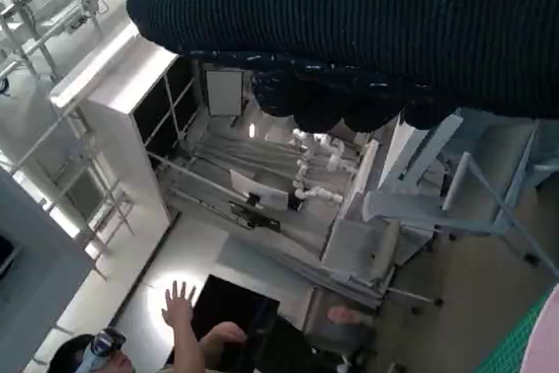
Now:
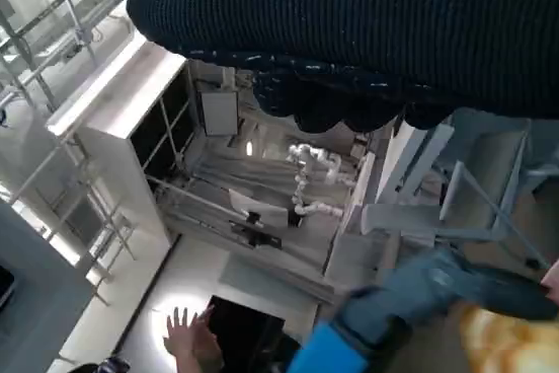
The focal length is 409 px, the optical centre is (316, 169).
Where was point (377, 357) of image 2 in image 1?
moved
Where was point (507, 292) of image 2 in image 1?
moved
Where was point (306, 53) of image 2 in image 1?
on the gripper
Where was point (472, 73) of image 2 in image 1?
on the gripper
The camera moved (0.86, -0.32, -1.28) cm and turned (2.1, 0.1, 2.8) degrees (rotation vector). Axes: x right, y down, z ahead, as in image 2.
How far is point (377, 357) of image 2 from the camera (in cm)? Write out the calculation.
Same point in image 1: it moved, so can't triangulate
Estimated depth ≈ 18.4 cm
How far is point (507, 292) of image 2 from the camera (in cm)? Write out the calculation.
Same point in image 1: it moved, so can't triangulate
Estimated depth ≈ 15.8 cm
